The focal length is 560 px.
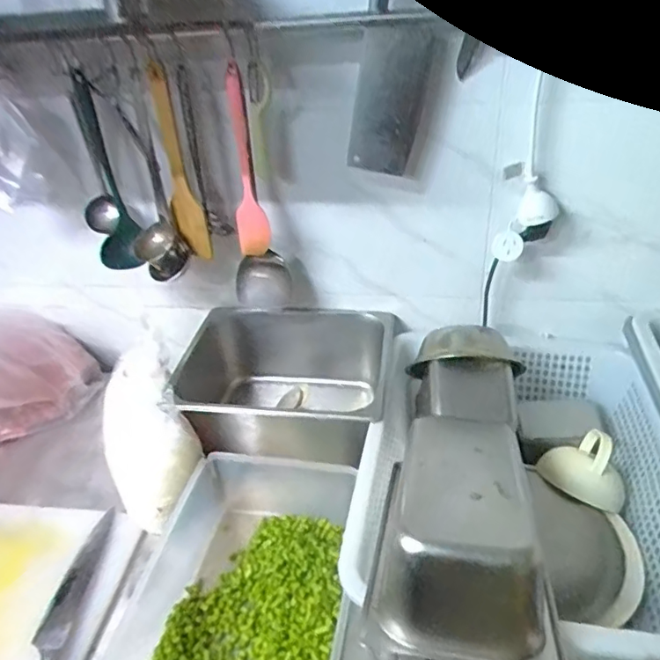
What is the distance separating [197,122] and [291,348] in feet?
1.404

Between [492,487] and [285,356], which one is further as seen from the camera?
[285,356]

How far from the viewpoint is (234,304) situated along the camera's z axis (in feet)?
3.329

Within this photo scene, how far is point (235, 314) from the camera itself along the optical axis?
98.7cm

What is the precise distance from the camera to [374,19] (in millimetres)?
694

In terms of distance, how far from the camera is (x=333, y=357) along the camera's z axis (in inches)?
41.03

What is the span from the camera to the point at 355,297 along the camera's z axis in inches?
39.06

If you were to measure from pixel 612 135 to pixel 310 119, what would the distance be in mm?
422

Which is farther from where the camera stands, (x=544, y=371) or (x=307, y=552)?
(x=544, y=371)

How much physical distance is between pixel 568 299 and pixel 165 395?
649 mm

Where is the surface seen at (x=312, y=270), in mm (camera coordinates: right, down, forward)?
(-29, -102, 960)

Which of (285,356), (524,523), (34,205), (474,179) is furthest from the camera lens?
(285,356)

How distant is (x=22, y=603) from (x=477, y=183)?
33.67 inches

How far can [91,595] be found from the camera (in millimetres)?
722

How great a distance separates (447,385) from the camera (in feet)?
2.534

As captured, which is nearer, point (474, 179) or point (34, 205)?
point (474, 179)

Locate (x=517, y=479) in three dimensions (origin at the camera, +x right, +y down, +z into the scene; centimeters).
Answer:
(19.2, 15.3, 57.6)

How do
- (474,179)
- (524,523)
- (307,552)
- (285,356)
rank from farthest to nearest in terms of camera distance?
(285,356)
(474,179)
(307,552)
(524,523)

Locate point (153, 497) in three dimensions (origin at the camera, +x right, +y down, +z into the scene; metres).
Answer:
(-0.243, 0.231, 0.775)

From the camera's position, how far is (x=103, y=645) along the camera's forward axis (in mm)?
690

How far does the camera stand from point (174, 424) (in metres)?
0.736

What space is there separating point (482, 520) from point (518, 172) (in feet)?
1.629

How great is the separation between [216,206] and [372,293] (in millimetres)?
303
